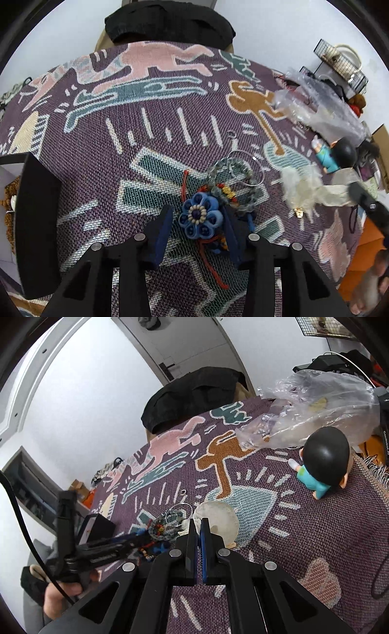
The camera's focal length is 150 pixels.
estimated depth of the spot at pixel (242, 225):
8.8 cm
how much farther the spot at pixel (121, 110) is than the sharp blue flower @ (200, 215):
5.7 cm
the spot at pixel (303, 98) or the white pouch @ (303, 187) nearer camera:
the white pouch @ (303, 187)
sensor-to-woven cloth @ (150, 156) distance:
14.8 cm
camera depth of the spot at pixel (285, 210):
15.6 cm
